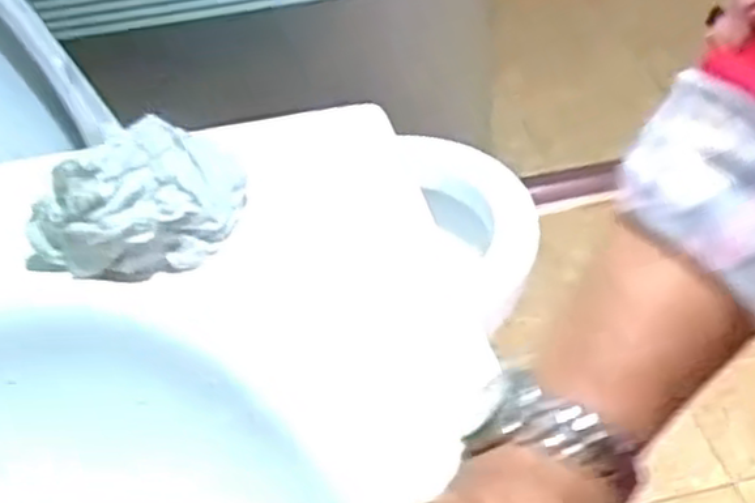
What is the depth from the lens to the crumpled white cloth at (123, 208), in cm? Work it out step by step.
Opposite edges: (32, 204), (246, 204)
Physical size parallel to the image plane: about 10.7 cm
Size in the image = 246 - 32 = 214 px
Focal length: about 950 px
Depth = focal length * physical size / size in the image = 950 * 10.7 / 214 = 47.5 cm
